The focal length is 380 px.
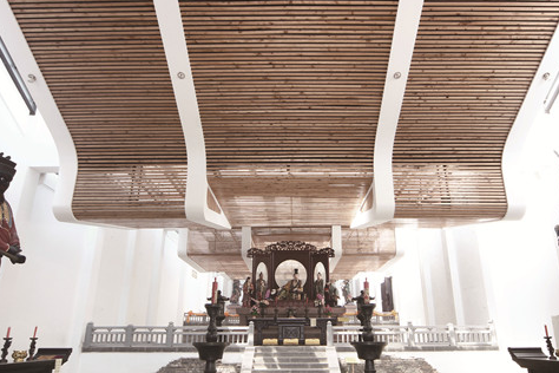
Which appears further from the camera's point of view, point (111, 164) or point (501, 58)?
point (111, 164)

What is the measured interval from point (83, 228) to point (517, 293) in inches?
446

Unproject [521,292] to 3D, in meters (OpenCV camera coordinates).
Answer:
(6.25, 2.73, 9.61)

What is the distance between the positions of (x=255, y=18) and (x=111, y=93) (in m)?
2.49

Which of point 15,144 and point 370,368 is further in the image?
point 15,144

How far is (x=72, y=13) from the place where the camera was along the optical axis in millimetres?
5193

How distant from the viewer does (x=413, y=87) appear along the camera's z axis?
571cm

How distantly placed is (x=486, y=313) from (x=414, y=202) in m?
6.31

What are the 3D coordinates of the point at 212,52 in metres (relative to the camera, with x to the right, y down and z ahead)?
(-0.93, -1.87, 5.44)

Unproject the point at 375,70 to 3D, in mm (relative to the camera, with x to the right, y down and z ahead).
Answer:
(1390, -1671, 5554)

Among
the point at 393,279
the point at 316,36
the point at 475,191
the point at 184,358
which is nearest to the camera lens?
the point at 316,36

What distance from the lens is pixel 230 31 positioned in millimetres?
5249

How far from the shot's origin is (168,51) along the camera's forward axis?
535cm

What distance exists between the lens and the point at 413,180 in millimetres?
6390

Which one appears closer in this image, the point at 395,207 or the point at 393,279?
the point at 395,207

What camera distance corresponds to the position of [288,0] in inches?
196

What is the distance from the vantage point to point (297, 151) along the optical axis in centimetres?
656

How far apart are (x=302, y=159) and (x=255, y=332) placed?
5930 millimetres

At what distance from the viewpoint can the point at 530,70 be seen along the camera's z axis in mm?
5550

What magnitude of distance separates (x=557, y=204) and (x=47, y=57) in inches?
376

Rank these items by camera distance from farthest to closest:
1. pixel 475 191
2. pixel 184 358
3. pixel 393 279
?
1. pixel 393 279
2. pixel 184 358
3. pixel 475 191

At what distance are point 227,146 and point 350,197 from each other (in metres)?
3.62

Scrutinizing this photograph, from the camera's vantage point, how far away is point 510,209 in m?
6.16
